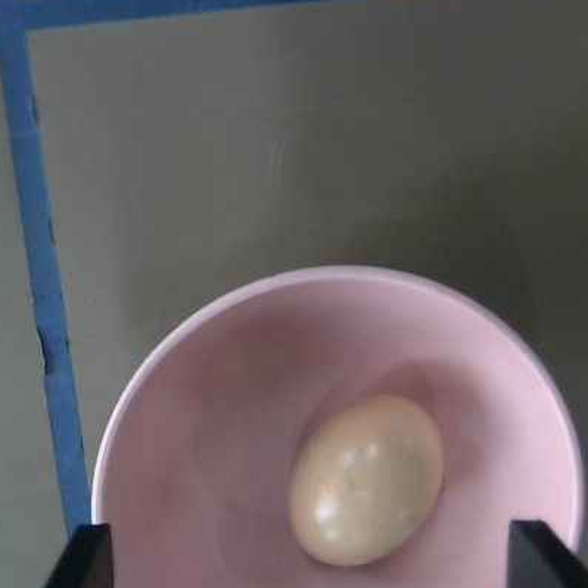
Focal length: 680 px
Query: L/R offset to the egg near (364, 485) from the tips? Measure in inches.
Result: Should be 0.9 inches right.
